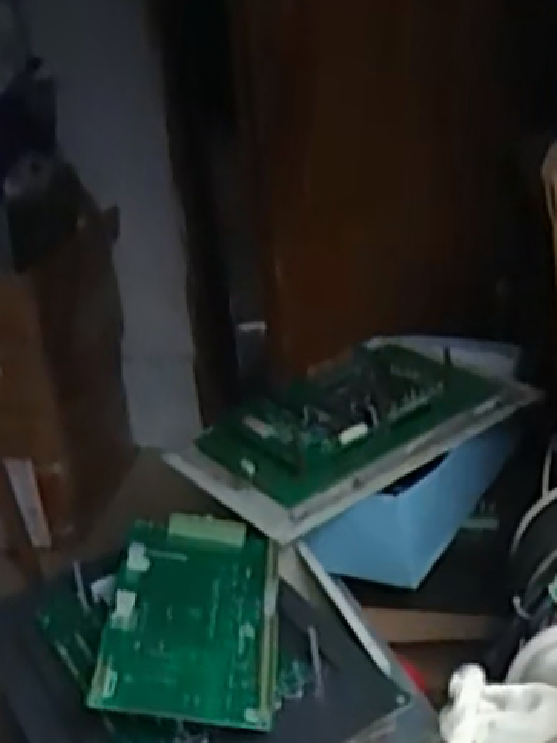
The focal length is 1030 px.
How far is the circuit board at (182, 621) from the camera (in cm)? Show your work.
Opposite edges: (182, 513), (182, 723)
True size ~ 15.0 cm
Size in the image = 723 - 513 = 210 px
Distance = focal length * true size / size in the image = 1030 * 15.0 / 210 = 73.6 cm
